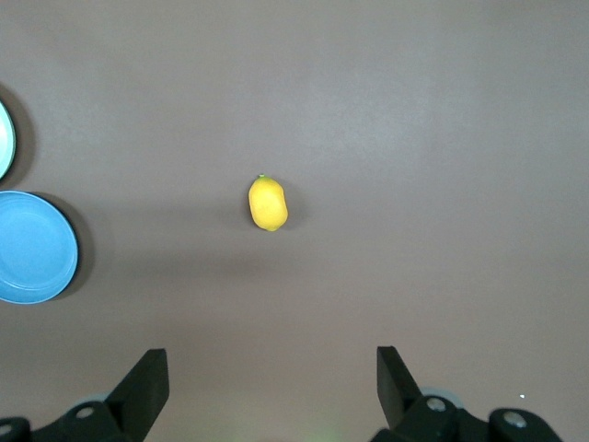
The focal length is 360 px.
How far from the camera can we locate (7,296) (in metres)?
0.624

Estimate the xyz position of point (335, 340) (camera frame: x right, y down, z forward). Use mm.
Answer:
(71, 218, 659)

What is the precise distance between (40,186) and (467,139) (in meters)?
0.734

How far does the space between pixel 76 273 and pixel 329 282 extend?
45.6cm

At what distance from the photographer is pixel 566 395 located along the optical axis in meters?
0.676

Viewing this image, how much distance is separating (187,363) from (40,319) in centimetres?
28.5

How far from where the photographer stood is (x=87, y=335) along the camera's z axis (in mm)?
662

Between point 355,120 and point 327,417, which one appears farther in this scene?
point 327,417

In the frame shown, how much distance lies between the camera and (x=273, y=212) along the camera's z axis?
0.561 m

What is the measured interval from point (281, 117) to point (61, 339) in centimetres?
57.8

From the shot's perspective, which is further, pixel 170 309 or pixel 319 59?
pixel 170 309

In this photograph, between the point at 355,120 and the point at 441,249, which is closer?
the point at 355,120

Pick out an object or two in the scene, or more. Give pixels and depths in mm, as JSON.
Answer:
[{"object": "lemon", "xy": [267, 203], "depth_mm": 558}]

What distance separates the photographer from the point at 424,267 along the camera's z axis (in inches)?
24.90

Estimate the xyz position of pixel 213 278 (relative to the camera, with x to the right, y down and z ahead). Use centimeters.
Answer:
(-15.0, 10.1, 63.9)

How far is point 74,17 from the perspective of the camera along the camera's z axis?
56.3cm

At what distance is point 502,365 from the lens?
2.185 ft

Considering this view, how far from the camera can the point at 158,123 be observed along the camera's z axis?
23.28 inches
